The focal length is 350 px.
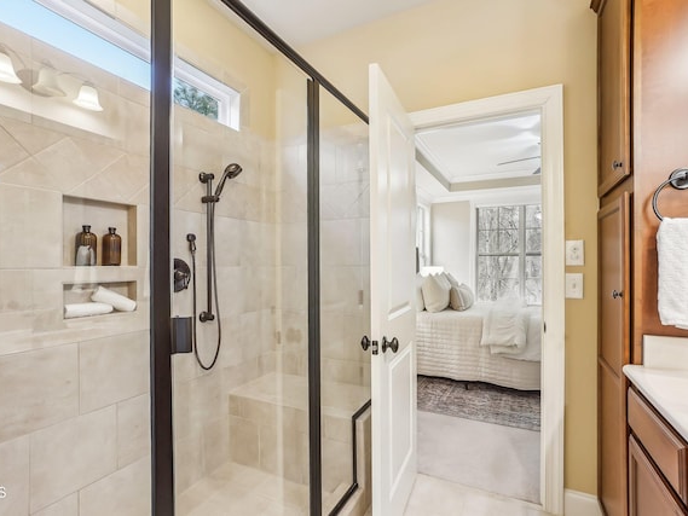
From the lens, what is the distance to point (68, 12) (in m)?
1.33

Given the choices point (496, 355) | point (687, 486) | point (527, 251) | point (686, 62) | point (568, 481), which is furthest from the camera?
point (527, 251)

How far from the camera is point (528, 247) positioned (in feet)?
18.9

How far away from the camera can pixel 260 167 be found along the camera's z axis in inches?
76.3

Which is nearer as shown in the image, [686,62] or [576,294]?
[686,62]

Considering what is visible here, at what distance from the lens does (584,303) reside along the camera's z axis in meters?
1.69

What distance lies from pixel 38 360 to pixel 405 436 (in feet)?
5.34

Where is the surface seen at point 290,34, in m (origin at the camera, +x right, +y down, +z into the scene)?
(-0.35, -1.49, 2.33)

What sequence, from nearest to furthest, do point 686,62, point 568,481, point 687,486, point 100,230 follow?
point 687,486, point 686,62, point 100,230, point 568,481

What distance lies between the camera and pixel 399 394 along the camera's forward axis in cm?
174

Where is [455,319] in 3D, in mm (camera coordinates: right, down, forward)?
(1200, 663, 3728)

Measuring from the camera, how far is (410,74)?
209 centimetres

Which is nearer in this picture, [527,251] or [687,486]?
[687,486]

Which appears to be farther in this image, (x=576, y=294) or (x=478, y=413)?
(x=478, y=413)

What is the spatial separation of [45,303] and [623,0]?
92.7 inches

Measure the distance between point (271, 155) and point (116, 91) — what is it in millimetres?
740

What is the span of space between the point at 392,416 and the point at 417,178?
3.97 m

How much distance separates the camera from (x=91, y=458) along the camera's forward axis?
141 cm

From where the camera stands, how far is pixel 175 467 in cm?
113

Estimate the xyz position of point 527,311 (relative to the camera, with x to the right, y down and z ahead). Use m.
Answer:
(2.03, 0.59, 3.81)

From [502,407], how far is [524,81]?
2.61m

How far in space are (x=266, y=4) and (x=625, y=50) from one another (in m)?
1.84

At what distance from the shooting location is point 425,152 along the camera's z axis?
443 cm
